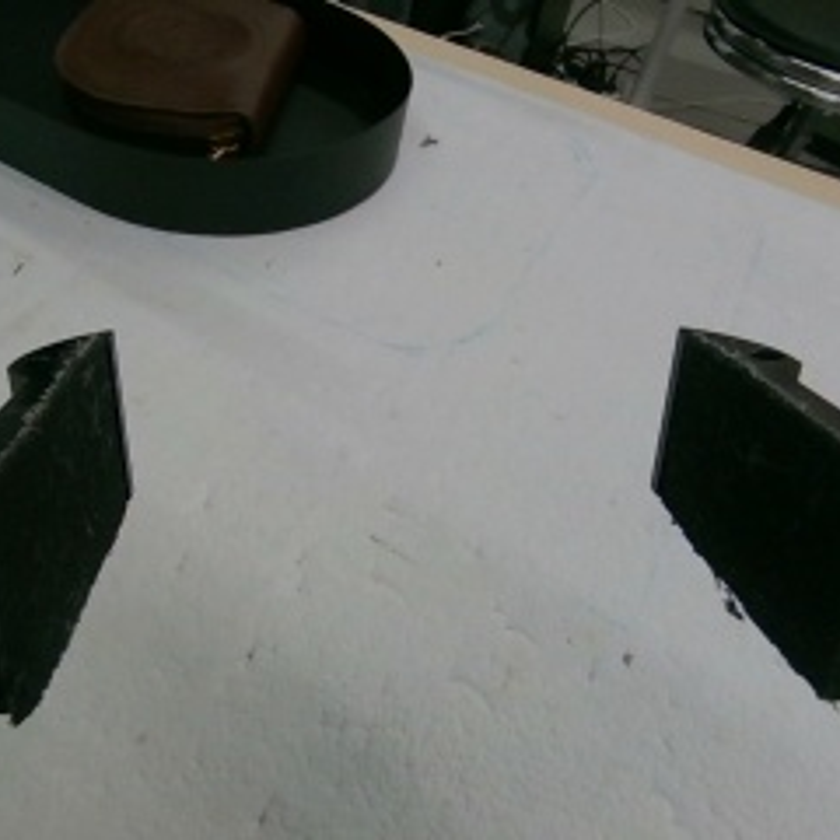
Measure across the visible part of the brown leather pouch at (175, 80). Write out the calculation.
Actual size ≈ 9.1 cm
Edge pixels: (61, 80), (292, 80)
Apparent size = 292 - 61 = 231 px
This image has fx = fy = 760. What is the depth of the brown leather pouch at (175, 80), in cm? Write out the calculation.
Distance = focal length * actual size / apparent size = 760 * 9.1 / 231 = 29.9 cm
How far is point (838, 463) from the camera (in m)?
0.078
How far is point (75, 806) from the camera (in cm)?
14.3
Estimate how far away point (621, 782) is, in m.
0.156
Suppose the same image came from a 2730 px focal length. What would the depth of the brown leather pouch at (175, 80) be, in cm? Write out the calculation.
Distance = focal length * actual size / apparent size = 2730 * 9.1 / 231 = 107.5 cm
